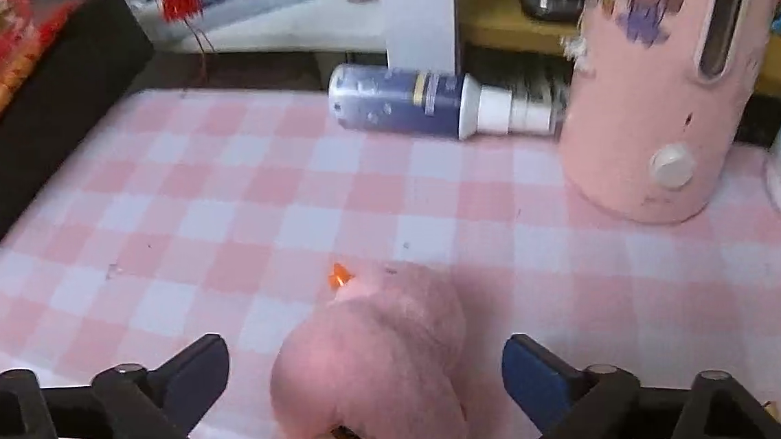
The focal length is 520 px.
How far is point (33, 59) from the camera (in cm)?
26.5
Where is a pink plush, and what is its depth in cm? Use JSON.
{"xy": [371, 363], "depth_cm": 13.3}
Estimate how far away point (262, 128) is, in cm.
29.0
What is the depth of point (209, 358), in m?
0.12
